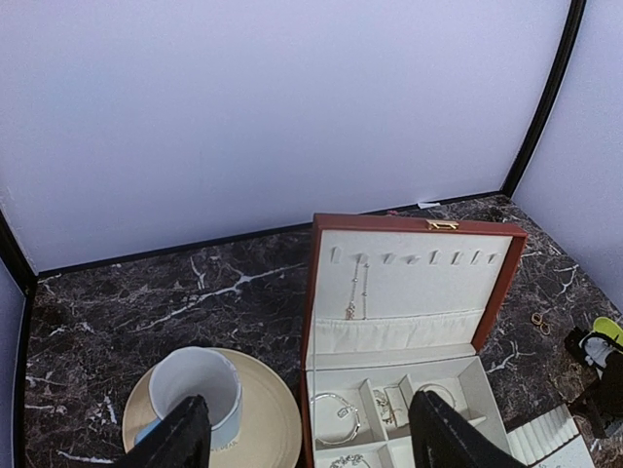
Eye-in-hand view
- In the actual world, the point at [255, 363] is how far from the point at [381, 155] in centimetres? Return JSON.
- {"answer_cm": 43.3}
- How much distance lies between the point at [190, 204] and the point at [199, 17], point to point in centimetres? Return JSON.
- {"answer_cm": 28.9}
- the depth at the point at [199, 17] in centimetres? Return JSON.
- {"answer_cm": 34.0}
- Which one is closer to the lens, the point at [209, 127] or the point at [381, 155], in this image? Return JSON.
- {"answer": "point at [209, 127]"}
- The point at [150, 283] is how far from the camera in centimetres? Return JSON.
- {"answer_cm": 47.4}
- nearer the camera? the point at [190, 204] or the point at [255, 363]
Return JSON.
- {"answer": "point at [255, 363]"}
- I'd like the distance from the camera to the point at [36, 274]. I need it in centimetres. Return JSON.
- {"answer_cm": 47.0}
